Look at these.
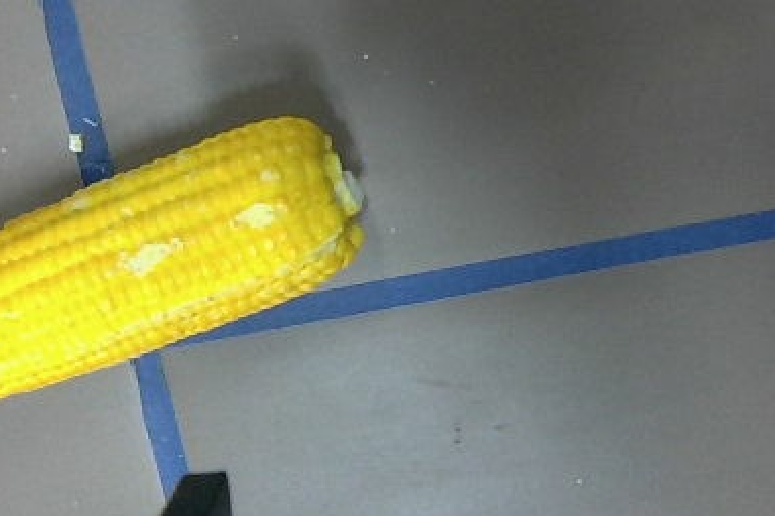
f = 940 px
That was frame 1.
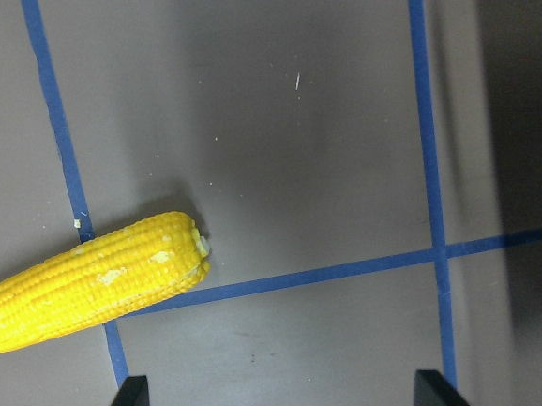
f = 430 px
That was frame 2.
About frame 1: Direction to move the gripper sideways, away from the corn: right.
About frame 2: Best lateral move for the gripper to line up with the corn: left.
